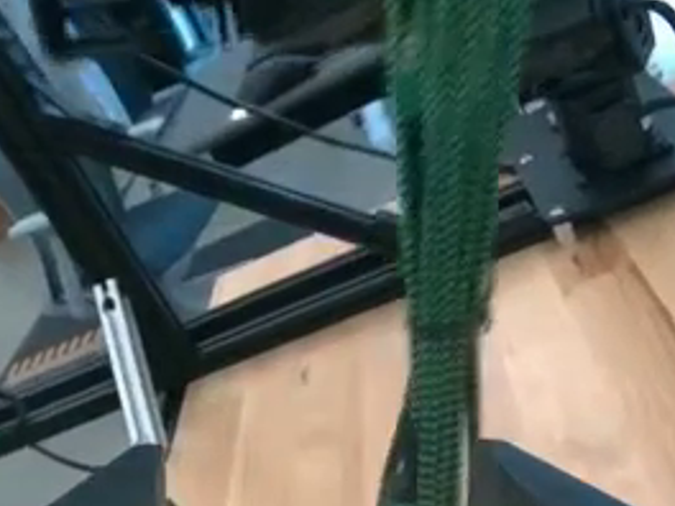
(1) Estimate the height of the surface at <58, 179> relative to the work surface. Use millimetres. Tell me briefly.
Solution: Measured up from the work surface, the surface at <58, 179> is at 185 millimetres.
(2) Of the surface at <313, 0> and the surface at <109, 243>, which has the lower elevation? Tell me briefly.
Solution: The one that's lower is the surface at <109, 243>.
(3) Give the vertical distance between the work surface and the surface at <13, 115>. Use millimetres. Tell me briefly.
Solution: Relative to the work surface, the height of the surface at <13, 115> is 238 millimetres.
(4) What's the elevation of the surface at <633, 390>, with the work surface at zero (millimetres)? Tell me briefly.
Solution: Measured up from the work surface, the surface at <633, 390> is at 0 millimetres.
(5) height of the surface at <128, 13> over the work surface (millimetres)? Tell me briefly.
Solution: Measured up from the work surface, the surface at <128, 13> is at 281 millimetres.
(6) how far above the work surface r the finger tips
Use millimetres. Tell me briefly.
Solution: The tool tip's height over the work surface is 231 millimetres.
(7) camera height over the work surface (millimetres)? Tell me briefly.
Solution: The camera is 298 millimetres above the work surface.
